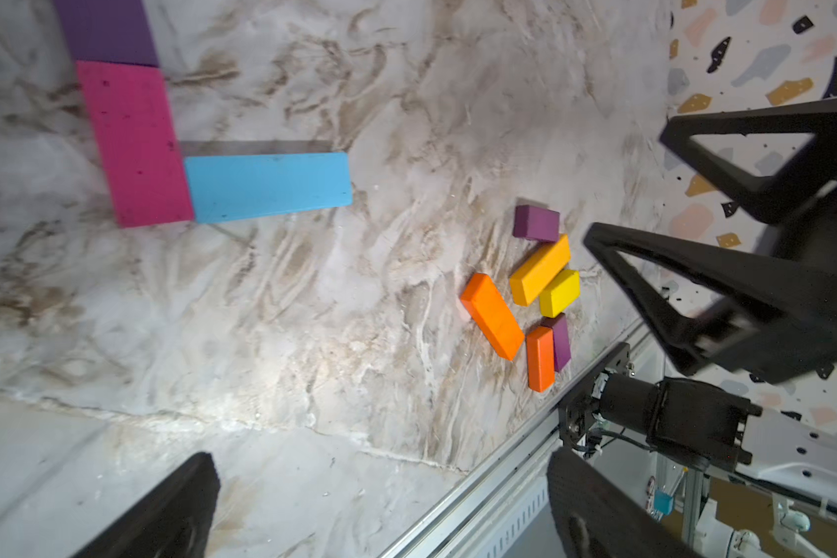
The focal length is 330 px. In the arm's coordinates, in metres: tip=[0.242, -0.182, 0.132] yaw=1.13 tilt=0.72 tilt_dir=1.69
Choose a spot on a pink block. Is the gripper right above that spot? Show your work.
Pink block: pixel (134, 143)
Going straight down, the gripper lands at: (255, 350)
Error right in the image: about -0.050 m
Error up in the image: about 0.098 m
Image right, in the arm's axes = (cos(yaw), sin(yaw)) = (cos(1.13), sin(1.13)) = (0.427, 0.904)
Image up, in the arm's axes = (-sin(yaw), cos(yaw)) = (-0.904, 0.427)
Move = error right * image right + error up * image up = -0.050 * (0.427, 0.904) + 0.098 * (-0.904, 0.427) = (-0.110, -0.003) m
New position = tip + move = (0.242, -0.182) + (-0.110, -0.003) = (0.132, -0.185) m
Length of the move = sqrt((-0.110)^2 + (-0.003)^2) = 0.110 m
Lined up (within 0.02 m)? 0.110 >= 0.02, so no
